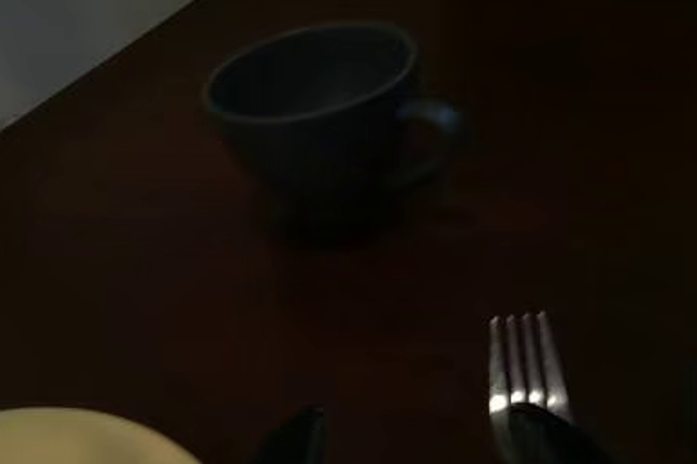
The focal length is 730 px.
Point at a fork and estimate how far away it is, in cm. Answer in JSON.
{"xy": [524, 356], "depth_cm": 23.1}
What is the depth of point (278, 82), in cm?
33.9
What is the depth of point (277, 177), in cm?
28.9
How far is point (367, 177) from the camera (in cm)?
29.9
